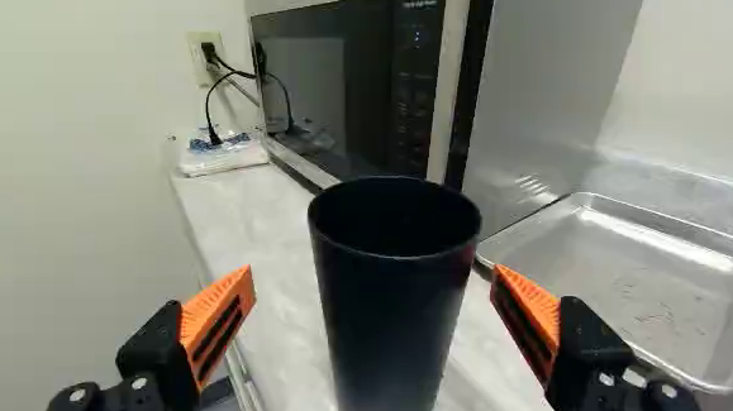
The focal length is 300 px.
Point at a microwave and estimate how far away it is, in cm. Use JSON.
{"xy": [452, 57], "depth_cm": 24.1}
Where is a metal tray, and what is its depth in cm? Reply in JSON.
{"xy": [675, 285], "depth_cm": 34.7}
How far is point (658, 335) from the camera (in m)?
0.28
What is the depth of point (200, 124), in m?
0.72
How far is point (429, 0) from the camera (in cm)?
24.2
